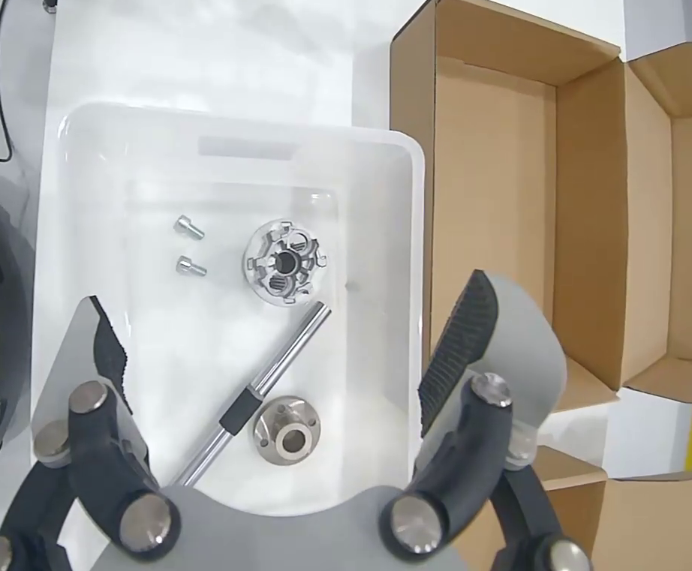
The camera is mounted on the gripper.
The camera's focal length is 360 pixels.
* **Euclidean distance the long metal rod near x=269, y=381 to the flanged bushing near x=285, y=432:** 0.040 m
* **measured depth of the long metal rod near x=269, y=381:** 0.285 m
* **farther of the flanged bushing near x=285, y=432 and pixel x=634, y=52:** Pixel x=634, y=52
